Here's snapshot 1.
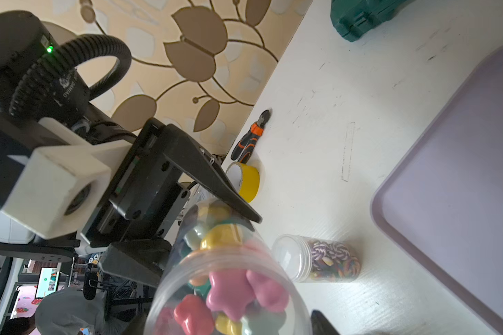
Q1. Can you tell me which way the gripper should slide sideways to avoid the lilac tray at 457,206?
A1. Left.

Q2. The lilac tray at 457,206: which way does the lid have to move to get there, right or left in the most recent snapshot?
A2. Right.

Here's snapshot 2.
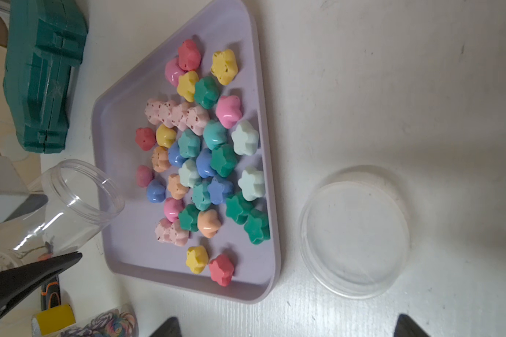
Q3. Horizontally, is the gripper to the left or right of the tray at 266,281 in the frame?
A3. Right.

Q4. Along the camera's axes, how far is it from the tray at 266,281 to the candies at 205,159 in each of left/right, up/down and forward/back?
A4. Left 0.054 meters, up 0.093 meters, forward 0.018 meters.

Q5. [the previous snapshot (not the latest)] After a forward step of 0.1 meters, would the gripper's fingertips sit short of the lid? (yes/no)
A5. Yes.

